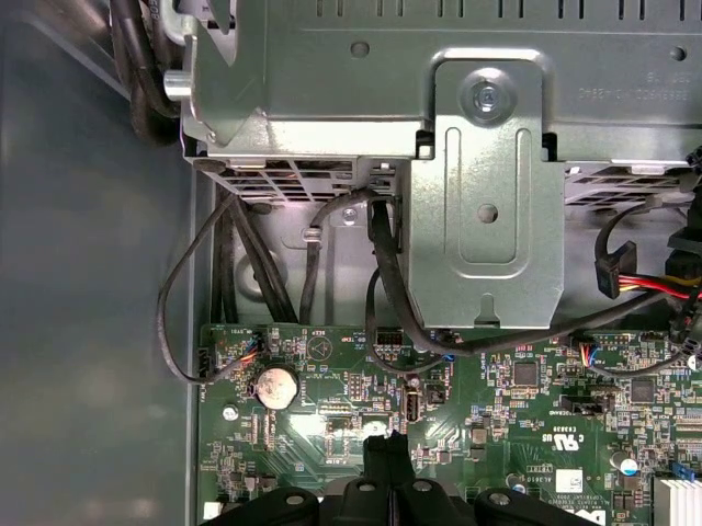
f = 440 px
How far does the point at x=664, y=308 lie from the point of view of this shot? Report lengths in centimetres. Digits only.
22.7
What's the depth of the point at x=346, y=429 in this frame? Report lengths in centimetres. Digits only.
21.5
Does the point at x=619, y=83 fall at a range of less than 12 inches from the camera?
yes
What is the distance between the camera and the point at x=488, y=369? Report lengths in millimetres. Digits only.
215
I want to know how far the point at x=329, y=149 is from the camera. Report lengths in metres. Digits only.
0.138
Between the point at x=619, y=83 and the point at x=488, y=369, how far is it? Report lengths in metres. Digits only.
0.135
